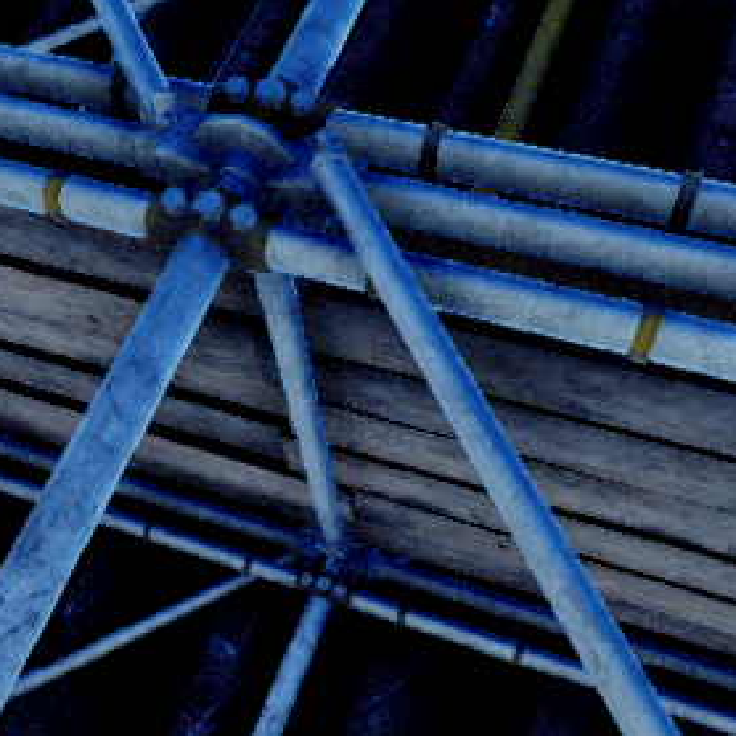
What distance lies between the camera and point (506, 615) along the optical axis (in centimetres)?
240

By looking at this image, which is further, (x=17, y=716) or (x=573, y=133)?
(x=573, y=133)

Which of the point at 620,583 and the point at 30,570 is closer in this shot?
the point at 30,570

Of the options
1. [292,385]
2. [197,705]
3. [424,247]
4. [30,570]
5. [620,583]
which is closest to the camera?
[30,570]

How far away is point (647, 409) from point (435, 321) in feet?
1.96

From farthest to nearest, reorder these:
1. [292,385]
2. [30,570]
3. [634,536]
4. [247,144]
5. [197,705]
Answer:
[197,705] → [634,536] → [292,385] → [247,144] → [30,570]

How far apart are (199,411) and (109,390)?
1085mm

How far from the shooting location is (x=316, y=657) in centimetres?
261

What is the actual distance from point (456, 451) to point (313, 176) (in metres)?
0.79

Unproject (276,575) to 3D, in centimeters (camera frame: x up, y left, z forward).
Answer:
(-64, 28, 249)

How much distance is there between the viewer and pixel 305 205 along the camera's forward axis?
127 centimetres

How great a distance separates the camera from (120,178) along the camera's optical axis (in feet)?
4.80

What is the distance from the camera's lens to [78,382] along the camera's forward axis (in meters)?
2.27

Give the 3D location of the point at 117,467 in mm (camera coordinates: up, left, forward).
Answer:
(-128, 315, 1045)

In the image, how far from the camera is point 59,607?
105 inches

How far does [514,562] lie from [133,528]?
1.21 metres

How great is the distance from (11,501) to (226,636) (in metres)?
0.94

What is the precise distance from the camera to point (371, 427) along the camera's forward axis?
187 cm

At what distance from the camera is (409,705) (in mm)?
2410

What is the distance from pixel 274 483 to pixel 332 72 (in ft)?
7.60

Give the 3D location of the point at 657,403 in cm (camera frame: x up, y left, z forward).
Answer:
(-7, -48, 147)

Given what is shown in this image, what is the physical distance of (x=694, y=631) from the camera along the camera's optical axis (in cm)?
216

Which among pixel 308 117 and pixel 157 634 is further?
pixel 157 634
